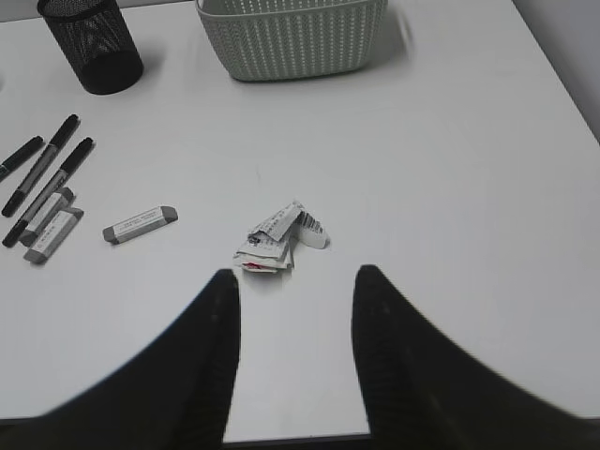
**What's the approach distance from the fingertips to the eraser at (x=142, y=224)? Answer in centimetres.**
The eraser at (x=142, y=224): 25.3 cm.

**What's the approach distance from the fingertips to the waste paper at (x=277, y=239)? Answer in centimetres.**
The waste paper at (x=277, y=239): 21.3 cm.

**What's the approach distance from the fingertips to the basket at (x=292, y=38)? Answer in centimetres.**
The basket at (x=292, y=38): 38.3 cm.

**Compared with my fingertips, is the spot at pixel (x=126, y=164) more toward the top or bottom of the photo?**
The spot at pixel (x=126, y=164) is closer to the top edge than the fingertips.

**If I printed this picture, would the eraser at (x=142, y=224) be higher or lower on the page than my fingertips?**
The eraser at (x=142, y=224) is higher in the picture.

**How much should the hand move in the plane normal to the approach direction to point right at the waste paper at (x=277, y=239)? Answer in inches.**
Move the gripper 0.5 in to the left and 3.8 in down.

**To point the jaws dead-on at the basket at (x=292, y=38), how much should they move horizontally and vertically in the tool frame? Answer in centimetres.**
The sideways and vertical offset from the gripper's axis to the basket at (x=292, y=38) is 0.2 cm to the right and 3.6 cm up.

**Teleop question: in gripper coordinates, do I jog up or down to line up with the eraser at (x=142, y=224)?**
For pointing at the eraser at (x=142, y=224), the required vertical shift in the end effector's frame is down.

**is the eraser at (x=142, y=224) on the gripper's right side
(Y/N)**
N

